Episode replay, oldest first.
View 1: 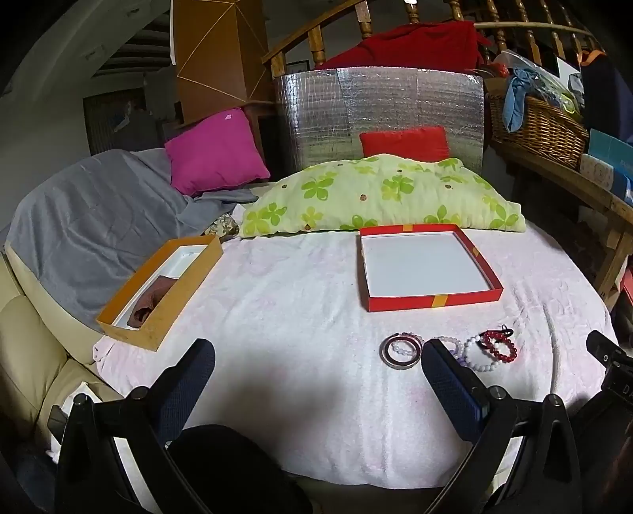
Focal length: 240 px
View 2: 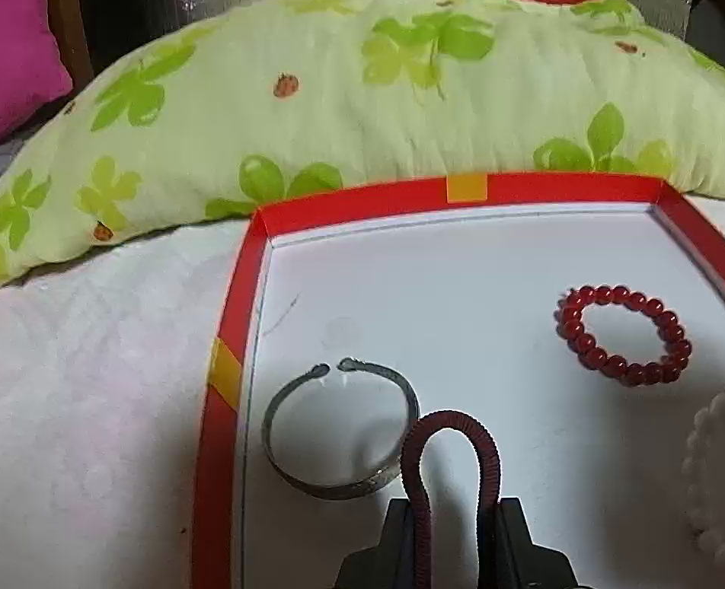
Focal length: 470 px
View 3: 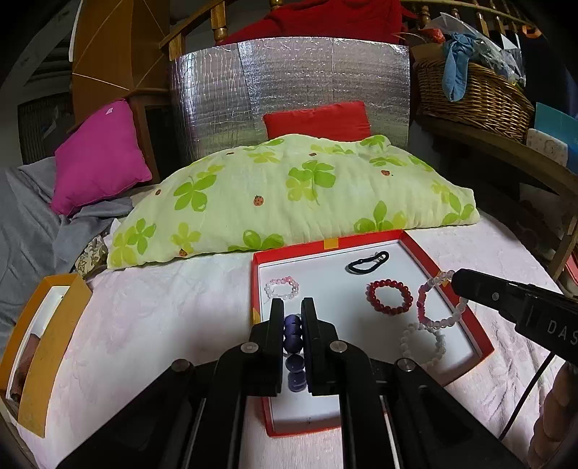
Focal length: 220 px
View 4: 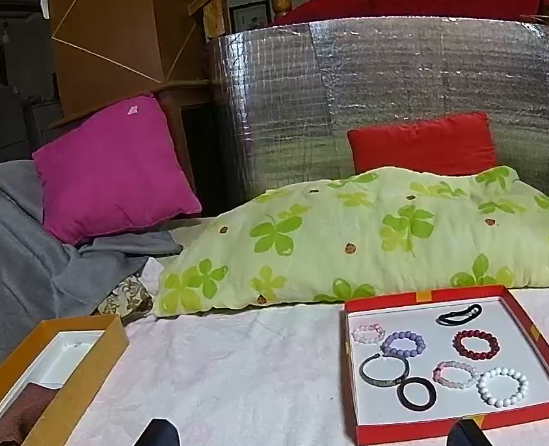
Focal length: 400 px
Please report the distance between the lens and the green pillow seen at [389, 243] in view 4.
64.9cm
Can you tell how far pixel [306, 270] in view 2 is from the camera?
25.5cm
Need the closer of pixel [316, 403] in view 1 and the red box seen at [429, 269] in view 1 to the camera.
Pixel [316, 403] in view 1
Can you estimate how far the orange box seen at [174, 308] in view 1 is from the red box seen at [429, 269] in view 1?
54.4cm
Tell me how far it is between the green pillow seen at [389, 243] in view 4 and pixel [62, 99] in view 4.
105.2cm
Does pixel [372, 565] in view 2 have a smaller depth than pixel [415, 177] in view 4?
Yes
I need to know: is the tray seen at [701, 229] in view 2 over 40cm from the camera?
No
